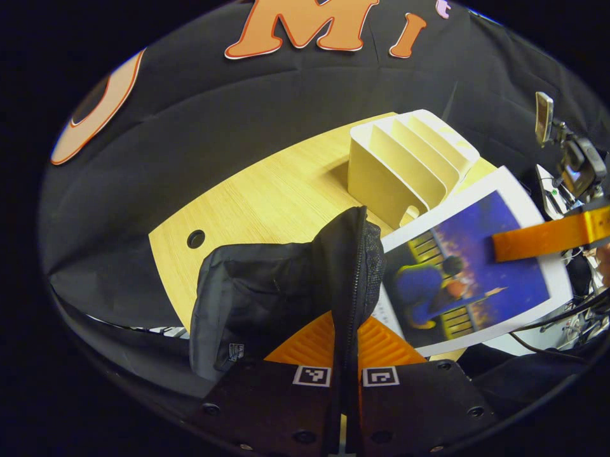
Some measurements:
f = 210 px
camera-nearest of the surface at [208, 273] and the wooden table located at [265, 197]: The surface at [208, 273].
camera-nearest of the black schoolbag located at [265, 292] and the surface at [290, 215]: The black schoolbag located at [265, 292].
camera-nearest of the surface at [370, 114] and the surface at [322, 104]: The surface at [322, 104].
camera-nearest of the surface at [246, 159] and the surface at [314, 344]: The surface at [314, 344].
